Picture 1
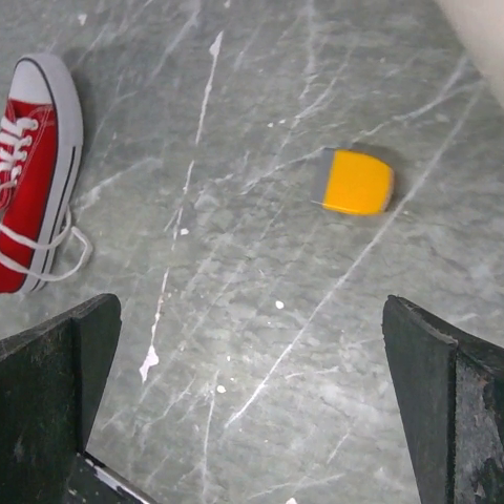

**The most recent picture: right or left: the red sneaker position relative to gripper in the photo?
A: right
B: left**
B

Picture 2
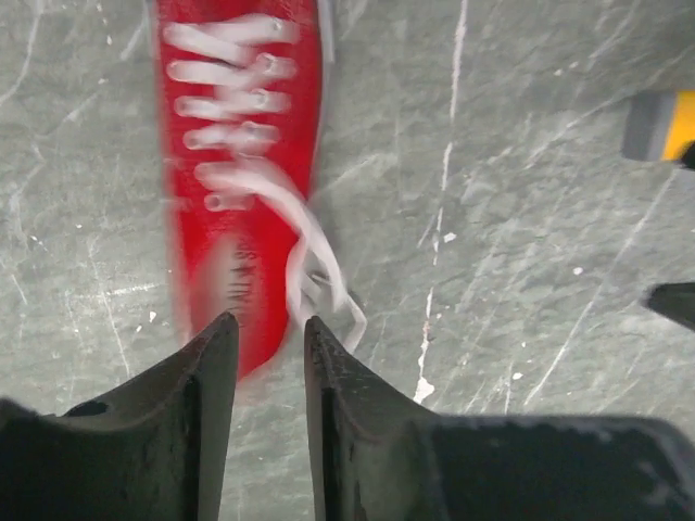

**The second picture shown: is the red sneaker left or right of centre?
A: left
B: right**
A

